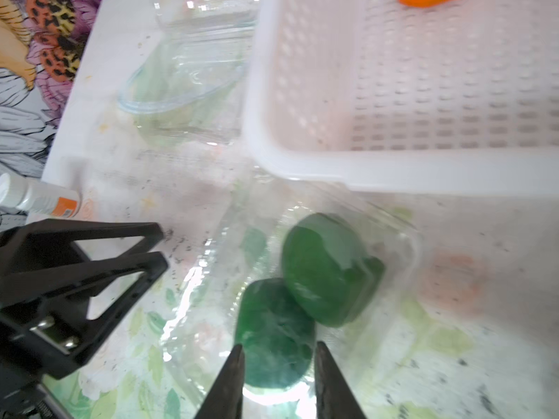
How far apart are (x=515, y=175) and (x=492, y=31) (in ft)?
0.565

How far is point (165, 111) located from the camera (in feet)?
1.077

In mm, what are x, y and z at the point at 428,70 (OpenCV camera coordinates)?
(124, -108, 201)

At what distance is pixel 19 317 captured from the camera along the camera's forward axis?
0.404 feet

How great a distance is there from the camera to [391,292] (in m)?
0.181

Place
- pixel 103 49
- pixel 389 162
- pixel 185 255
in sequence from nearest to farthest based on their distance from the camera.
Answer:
pixel 389 162 → pixel 185 255 → pixel 103 49

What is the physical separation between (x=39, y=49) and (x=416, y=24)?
64.2 cm

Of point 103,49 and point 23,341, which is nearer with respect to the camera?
point 23,341

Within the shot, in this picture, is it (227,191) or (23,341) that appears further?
(227,191)

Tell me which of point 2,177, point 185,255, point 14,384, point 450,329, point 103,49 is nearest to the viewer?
point 14,384

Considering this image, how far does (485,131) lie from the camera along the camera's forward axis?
0.178 m

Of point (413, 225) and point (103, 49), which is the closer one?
point (413, 225)

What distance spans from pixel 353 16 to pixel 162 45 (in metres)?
0.285

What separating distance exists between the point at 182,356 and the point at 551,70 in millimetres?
382

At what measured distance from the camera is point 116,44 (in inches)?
16.24

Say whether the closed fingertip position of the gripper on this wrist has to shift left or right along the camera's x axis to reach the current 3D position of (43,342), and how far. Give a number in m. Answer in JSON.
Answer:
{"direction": "left", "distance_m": 0.138}

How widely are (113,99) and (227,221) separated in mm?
309

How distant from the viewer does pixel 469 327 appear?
0.160m

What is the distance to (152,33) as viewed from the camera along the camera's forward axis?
379 mm

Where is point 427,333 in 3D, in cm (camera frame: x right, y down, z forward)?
(10.7, 8.4, 16.8)

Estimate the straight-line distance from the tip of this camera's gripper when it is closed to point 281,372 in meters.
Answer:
0.076

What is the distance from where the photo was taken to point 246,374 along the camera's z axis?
6.08 inches

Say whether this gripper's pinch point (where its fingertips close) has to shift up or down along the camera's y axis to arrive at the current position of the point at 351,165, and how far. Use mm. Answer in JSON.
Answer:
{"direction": "up", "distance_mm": 73}

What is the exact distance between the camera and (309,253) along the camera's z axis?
15.6cm

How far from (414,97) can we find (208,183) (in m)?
0.217

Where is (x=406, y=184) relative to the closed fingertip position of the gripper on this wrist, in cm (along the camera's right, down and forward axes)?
(5.5, -6.4, 0.9)

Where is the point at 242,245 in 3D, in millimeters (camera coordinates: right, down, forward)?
(-38, 35, 240)
